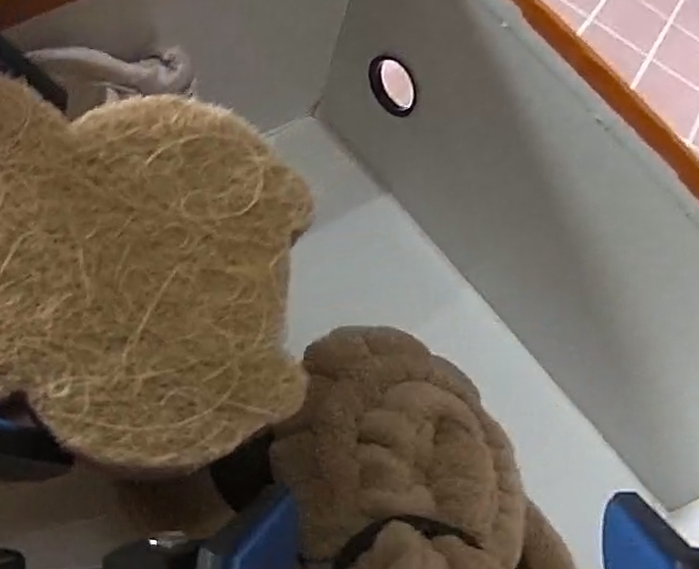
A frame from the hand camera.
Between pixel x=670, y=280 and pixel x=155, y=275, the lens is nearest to pixel x=155, y=275.
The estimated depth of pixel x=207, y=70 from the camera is 10 inches.
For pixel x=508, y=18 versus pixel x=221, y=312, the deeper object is pixel x=508, y=18.
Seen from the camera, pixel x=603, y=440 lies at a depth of 11 inches.
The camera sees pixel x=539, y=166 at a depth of 9 inches.
